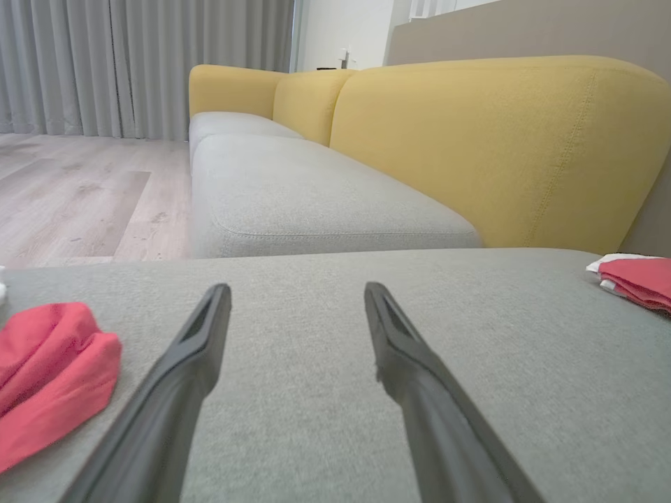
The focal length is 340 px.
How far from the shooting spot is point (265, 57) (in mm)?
3269

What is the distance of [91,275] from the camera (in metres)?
0.29

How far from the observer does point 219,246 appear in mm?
548

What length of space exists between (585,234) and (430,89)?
541 mm

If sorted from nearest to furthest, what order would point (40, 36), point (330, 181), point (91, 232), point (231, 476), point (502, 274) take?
1. point (231, 476)
2. point (502, 274)
3. point (330, 181)
4. point (91, 232)
5. point (40, 36)

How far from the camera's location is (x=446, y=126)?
0.92 meters

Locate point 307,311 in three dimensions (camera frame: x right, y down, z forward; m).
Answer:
(-0.024, 0.049, 0.280)

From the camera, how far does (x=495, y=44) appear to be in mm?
1176

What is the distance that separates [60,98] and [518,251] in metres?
3.70

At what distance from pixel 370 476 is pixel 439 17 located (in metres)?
1.68

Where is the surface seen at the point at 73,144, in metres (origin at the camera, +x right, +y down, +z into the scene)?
(-2.091, -0.870, 2.515)

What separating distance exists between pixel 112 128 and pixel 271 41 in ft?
5.57

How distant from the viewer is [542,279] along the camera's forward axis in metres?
0.43

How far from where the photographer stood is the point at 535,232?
0.73 m

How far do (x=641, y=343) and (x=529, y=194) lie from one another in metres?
0.45

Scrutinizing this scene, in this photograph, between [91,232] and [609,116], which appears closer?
[609,116]

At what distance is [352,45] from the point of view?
2.10m

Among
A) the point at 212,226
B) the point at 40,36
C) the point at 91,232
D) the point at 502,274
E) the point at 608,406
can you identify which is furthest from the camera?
the point at 40,36

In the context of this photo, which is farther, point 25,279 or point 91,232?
point 91,232

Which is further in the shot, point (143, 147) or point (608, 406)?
point (143, 147)

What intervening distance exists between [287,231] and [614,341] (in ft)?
1.36

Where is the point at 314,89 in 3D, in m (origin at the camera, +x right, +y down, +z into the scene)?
(-0.108, -0.825, 1.772)

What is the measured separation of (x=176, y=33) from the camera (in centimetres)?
290.6
